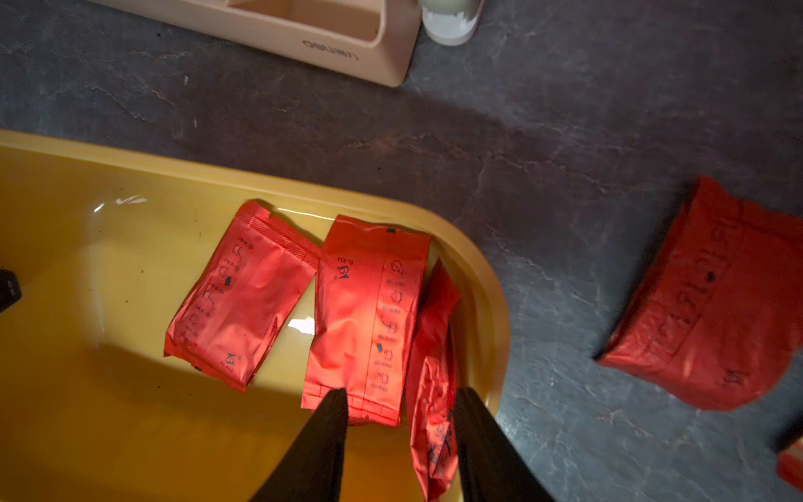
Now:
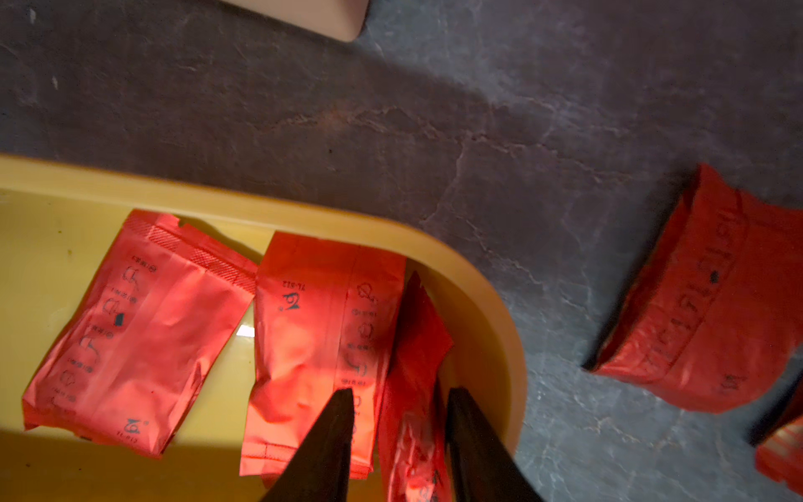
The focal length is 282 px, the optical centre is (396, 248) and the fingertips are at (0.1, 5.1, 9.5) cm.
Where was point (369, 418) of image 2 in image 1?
[398, 370]
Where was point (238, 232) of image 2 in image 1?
[307, 223]
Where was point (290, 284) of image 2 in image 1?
[342, 259]
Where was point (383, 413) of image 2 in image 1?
[410, 366]
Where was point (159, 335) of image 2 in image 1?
[252, 294]
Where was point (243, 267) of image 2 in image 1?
[310, 248]
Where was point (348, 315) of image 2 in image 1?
[383, 284]
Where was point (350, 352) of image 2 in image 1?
[384, 314]
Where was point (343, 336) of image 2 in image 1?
[379, 301]
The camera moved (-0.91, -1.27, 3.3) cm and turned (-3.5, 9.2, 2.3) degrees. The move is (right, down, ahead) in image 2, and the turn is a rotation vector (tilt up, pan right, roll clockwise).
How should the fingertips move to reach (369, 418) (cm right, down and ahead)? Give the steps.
Match in image 1: (398, 370)
Lens distortion: small
Corrected for the turn = (398, 370) rotated by (3.5, -9.2, -2.3) degrees = (357, 352)
Disparity in y = 352 - 418 = -66 px
Pixels from centre = 352 - 248 = 104 px
Depth = (focal length · move down - pixels from centre · move ahead) / disparity = (282 · (-1.27) - 104 · 3.3) / (-66) = (-358.14 - 343.2) / (-66) = -701.34 / (-66) = 10.6 cm
Right of the camera ≈ -1.0 cm
Down from the camera ≈ 6.0 cm
Offset = (right, down, depth) - fingertips = (-1.0, 6.0, 10.6) - (0.1, 5.1, 9.5) = (-1.1, 0.9, 1.1) cm
Between the fingers? maybe
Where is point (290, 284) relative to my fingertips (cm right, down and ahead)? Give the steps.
Match in image 1: (342, 259)
Lens distortion: small
Corrected for the turn = (342, 259) rotated by (3.5, -9.2, -2.3) degrees = (293, 245)
Disparity in y = 245 - 284 = -39 px
Pixels from centre = 245 - 248 = -3 px
Depth = (focal length · move down - pixels from centre · move ahead) / disparity = (282 · (-1.27) - (-3) · 3.3) / (-39) = (-358.14 - (-9.9)) / (-39) = -348.24 / (-39) = 8.9 cm
Right of the camera = (x - centre x) · depth / focal length = (290 - 396) · 8.9 / 282 = -3.3 cm
Down from the camera = (y - centre y) · depth / focal length = (284 - 248) · 8.9 / 282 = 1.1 cm
Offset = (right, down, depth) - fingertips = (-3.3, 1.1, 8.9) - (0.1, 5.1, 9.5) = (-3.4, -4.0, -0.6) cm
Between the fingers? no
